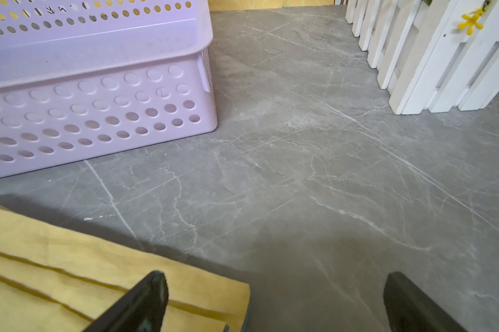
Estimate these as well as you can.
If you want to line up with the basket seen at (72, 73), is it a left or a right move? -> Left.
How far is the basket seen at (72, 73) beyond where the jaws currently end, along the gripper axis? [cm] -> 9.1 centimeters.
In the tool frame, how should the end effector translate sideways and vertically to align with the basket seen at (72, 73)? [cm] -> 12.8 centimeters to the left, then 6.3 centimeters up.
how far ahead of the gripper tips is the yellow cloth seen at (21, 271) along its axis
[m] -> 0.033 meters.
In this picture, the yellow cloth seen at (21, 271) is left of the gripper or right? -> Left.
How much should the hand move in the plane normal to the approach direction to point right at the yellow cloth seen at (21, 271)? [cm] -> 15.3 centimeters to the left, then 3.8 centimeters down.
